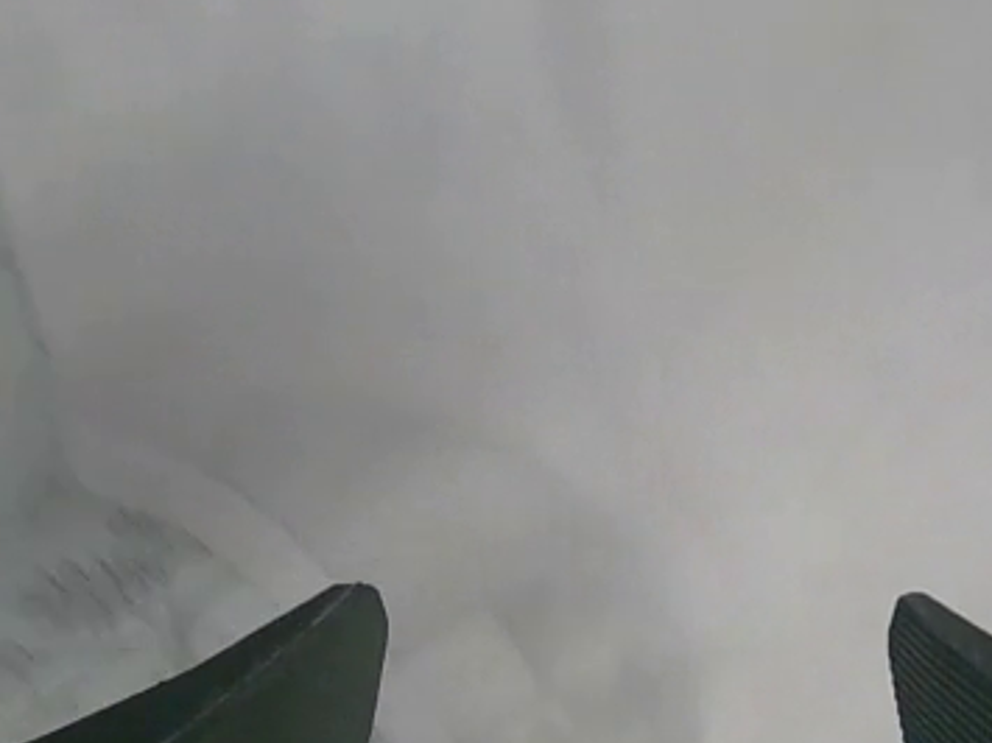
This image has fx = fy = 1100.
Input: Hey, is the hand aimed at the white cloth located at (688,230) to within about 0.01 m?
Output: nope
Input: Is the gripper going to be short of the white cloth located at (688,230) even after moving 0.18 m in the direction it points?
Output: nope
